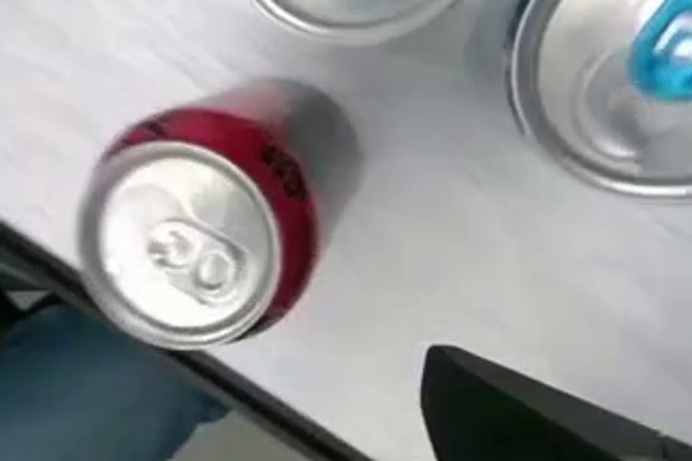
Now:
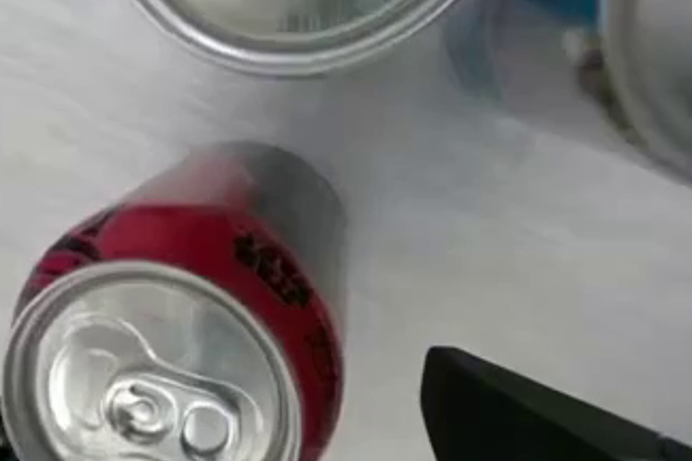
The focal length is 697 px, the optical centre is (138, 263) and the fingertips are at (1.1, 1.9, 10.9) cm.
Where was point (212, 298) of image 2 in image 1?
[240, 183]
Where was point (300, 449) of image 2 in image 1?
[273, 298]
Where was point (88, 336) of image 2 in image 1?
[147, 190]
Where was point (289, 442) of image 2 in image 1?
[266, 293]
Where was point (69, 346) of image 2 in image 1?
[132, 195]
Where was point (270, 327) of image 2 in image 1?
[274, 212]
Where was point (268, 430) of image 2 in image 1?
[255, 281]
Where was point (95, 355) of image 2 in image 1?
[149, 204]
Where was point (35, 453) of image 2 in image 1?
[88, 266]
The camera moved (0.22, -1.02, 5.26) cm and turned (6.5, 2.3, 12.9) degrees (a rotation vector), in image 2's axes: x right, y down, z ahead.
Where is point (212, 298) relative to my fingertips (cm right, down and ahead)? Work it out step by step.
In image 1: (240, 183)
Lens distortion: small
Without the rotation = (240, 183) rotated by (-6.5, -2.3, -12.9) degrees = (200, 245)
Shift in y = 245 − 298 = -53 px
Pixels from centre = 245 − 263 = -18 px
Depth = (focal length × move down − pixels from centre × move ahead) / shift = (697 × (-1.02) − (-18) × 5.26) / (-53) = (-710.94 − (-94.68)) / (-53) = -616.26 / (-53) = 11.6 cm
Right of the camera = (x − centre x) × depth / focal length = (212 − 138) × 11.6 / 697 = 1.2 cm
Down from the camera = (y − centre y) × depth / focal length = (298 − 263) × 11.6 / 697 = 0.6 cm
Offset = (right, down, depth) − fingertips = (1.2, 0.6, 11.6) − (1.1, 1.9, 10.9) = (0.1, -1.3, 0.7) cm
Between the fingers? maybe
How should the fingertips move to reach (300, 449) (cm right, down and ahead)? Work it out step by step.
In image 1: (273, 298)
Lens distortion: small
Without the rotation = (273, 298) rotated by (-6.5, -2.3, -12.9) degrees = (259, 349)
Shift in y = 349 − 449 = -100 px
Pixels from centre = 349 − 263 = 86 px
Depth = (focal length × move down − pixels from centre × move ahead) / shift = (697 × (-1.02) − 86 × 5.26) / (-100) = (-710.94 − 452.36) / (-100) = -1163.3 / (-100) = 11.6 cm
Right of the camera = (x − centre x) × depth / focal length = (300 − 138) × 11.6 / 697 = 2.7 cm
Down from the camera = (y − centre y) × depth / focal length = (449 − 263) × 11.6 / 697 = 3.1 cm
Offset = (right, down, depth) − fingertips = (2.7, 3.1, 11.6) − (1.1, 1.9, 10.9) = (1.6, 1.2, 0.7) cm
Between the fingers? maybe
